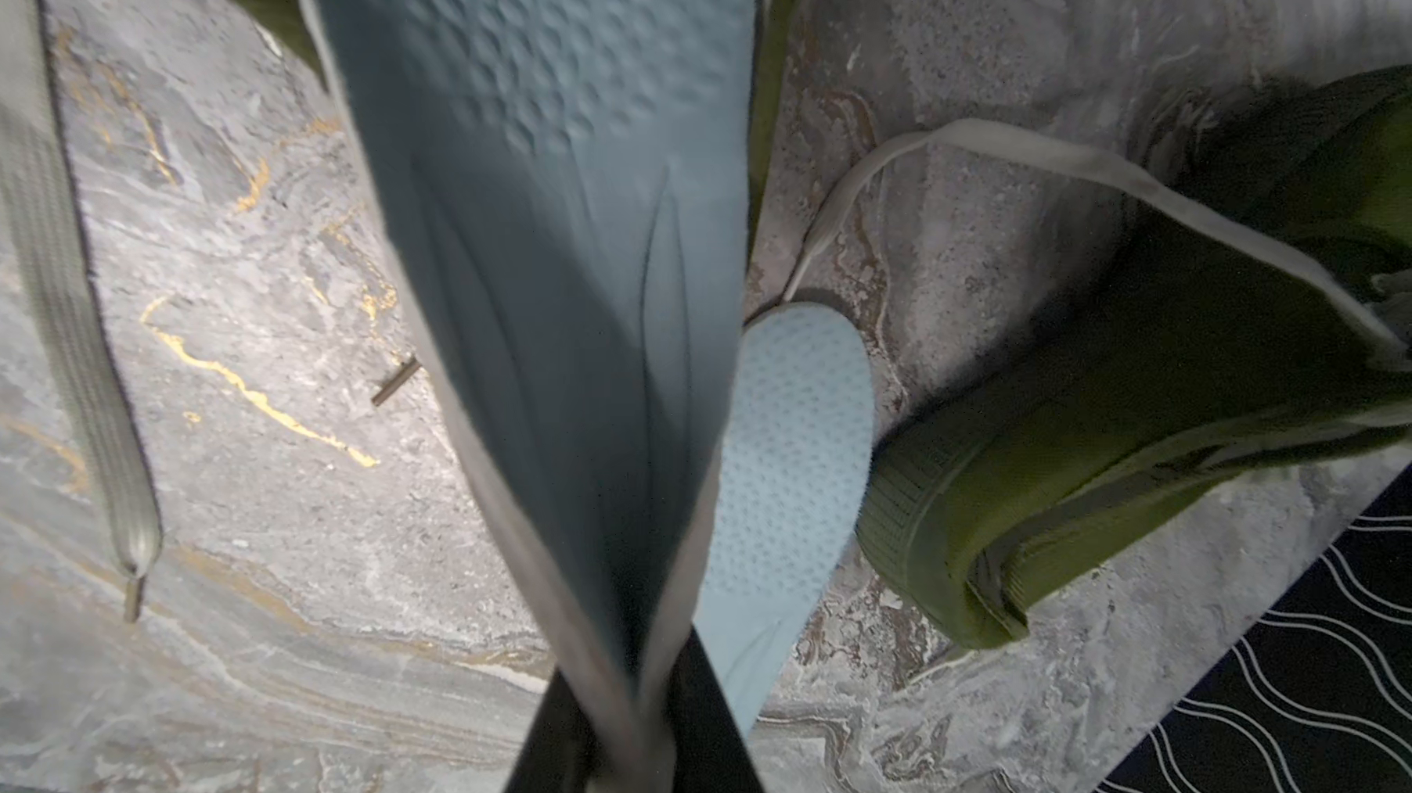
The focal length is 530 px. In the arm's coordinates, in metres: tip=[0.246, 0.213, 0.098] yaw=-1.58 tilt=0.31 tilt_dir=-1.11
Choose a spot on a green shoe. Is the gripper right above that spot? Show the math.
Green shoe: at (1221, 367)
Where the gripper would land: (567, 430)
Offset right in the picture ~ 0.182 m
Offset up in the picture ~ 0.028 m
Picture right, in the arm's axes = (cos(yaw), sin(yaw)) = (cos(-1.58), sin(-1.58)) = (-0.009, -1.000)
Picture up, in the arm's axes = (-sin(yaw), cos(yaw)) = (1.000, -0.009)
Move = offset right * picture right + offset up * picture up = 0.182 * (-0.009, -1.000) + 0.028 * (1.000, -0.009) = (0.026, -0.182) m
Target = tip + move = (0.246, 0.213) + (0.026, -0.182) = (0.272, 0.031) m
Distance to move = sqrt(0.026**2 + (-0.182)**2) = 0.184 m
Lined up (within 0.02 m)? 0.184 >= 0.02, so no
